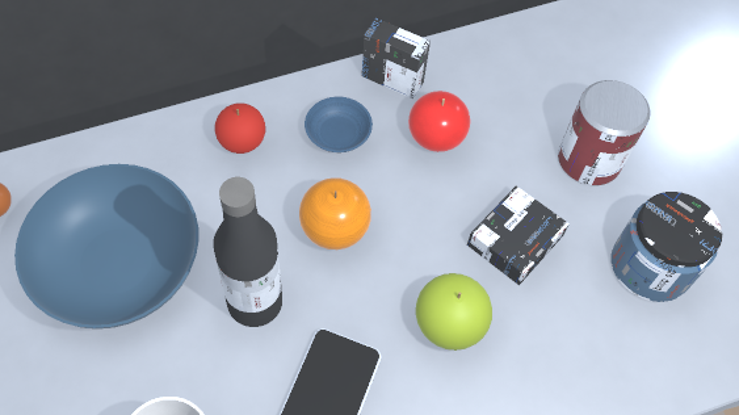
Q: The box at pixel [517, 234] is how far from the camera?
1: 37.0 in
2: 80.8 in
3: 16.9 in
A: 1
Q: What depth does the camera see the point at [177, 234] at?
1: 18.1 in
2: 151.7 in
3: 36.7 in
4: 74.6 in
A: 3
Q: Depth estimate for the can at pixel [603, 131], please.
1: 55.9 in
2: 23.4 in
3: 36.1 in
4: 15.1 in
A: 3
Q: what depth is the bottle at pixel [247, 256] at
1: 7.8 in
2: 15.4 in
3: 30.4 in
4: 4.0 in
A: 3
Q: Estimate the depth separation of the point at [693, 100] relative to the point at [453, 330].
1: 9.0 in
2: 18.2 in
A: 1
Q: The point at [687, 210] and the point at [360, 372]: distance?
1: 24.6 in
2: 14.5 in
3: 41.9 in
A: 2
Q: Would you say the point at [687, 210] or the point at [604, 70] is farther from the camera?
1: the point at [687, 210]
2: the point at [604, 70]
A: 2
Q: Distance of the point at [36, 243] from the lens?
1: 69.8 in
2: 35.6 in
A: 2
